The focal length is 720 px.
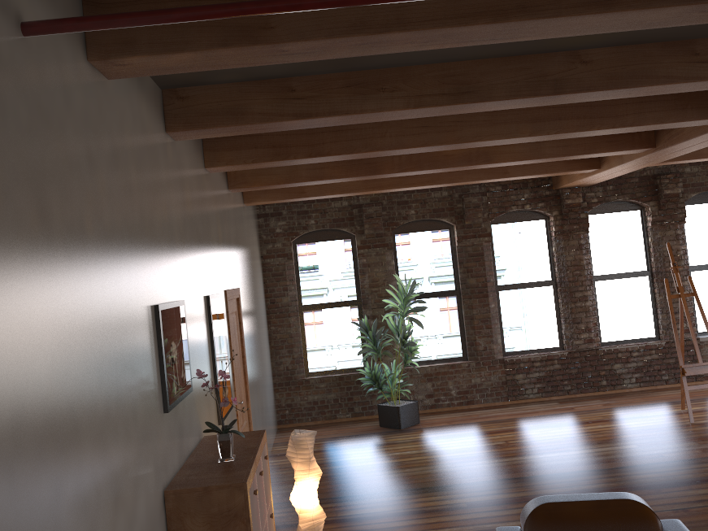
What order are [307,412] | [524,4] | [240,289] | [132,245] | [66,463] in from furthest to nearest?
[307,412]
[240,289]
[132,245]
[524,4]
[66,463]

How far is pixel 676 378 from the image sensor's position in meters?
10.9

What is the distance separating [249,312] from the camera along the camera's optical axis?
817 cm

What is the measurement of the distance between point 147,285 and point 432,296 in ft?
25.2

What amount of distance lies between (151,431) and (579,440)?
6.22 m

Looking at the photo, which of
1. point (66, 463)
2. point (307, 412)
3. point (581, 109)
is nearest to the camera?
point (66, 463)

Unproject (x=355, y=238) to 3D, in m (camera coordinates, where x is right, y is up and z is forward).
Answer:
(0.02, 0.40, 10.76)

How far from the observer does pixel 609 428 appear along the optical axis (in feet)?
28.8

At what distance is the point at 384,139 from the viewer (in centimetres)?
586

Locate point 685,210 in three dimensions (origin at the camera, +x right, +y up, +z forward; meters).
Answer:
(4.94, 0.83, 10.87)

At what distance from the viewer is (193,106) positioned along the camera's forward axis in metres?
4.34

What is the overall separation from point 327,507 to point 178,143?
3.81 m

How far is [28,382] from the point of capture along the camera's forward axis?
204 cm

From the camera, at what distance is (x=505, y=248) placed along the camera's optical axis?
11.0m

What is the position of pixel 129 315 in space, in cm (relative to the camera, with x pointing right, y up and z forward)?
(-99, -22, 317)

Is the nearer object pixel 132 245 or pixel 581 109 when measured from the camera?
pixel 132 245

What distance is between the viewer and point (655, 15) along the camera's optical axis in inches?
121

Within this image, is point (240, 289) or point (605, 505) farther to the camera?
point (240, 289)

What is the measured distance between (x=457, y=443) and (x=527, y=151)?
3592 millimetres

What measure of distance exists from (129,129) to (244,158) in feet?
7.74

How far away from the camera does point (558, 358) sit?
1080cm

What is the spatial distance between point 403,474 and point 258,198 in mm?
3611
